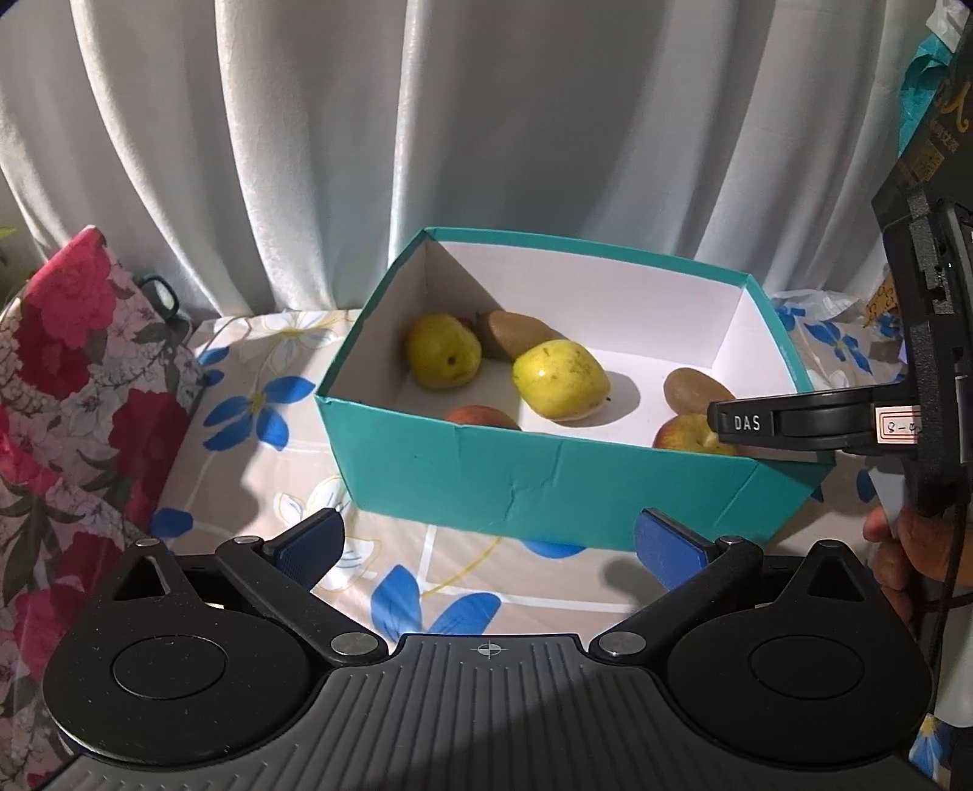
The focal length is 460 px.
Can you confirm whether the yellow pear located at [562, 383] is narrower than 30 mm? Yes or no?
=> no
i want the yellow pear located at [562, 383] where the teal box located at [650, 314] is. how far left/right, up/down and forward/back in camera terms? Use mm.
=> right by 90 mm; up by 64 mm; forward by 53 mm
